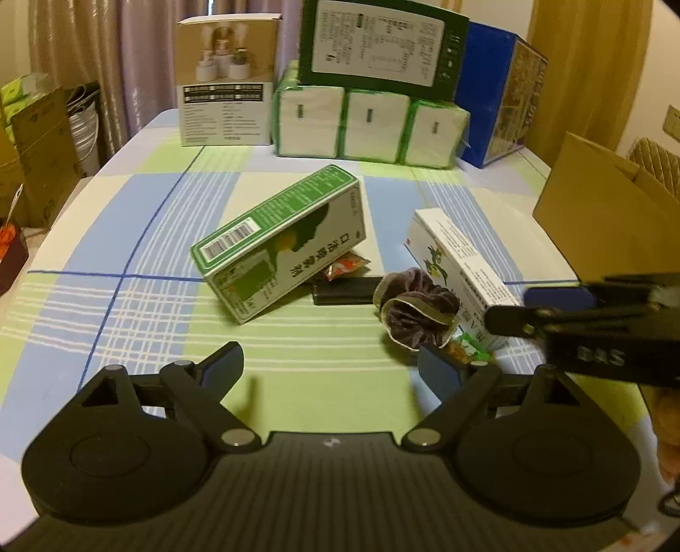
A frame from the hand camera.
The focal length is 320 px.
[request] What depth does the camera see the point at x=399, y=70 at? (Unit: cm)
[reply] 32.3
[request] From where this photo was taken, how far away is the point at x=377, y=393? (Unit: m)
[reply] 0.182
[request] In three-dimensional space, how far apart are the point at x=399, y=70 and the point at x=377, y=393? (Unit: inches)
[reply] 13.7
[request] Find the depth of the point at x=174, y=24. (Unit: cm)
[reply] 90.2
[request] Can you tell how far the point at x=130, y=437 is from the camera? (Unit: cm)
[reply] 5.1
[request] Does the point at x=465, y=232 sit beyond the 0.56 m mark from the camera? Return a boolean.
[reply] false
